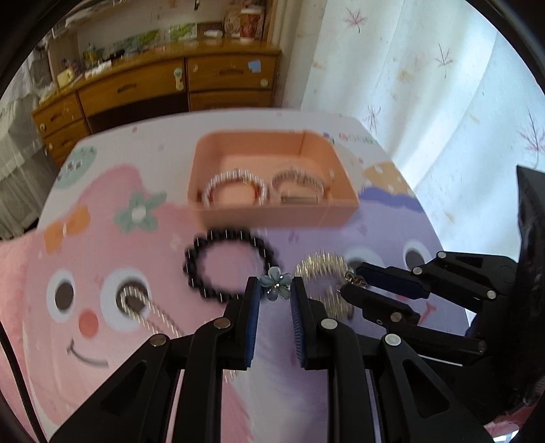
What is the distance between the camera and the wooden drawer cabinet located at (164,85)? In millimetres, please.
572 millimetres.

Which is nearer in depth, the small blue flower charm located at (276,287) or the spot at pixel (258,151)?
The small blue flower charm located at (276,287).

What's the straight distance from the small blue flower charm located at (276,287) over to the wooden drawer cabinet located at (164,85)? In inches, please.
33.0 inches.

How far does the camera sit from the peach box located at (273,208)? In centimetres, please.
20.1 centimetres.

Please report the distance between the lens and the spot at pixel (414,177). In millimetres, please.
308 millimetres.

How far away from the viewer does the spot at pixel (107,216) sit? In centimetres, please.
21.5 centimetres.

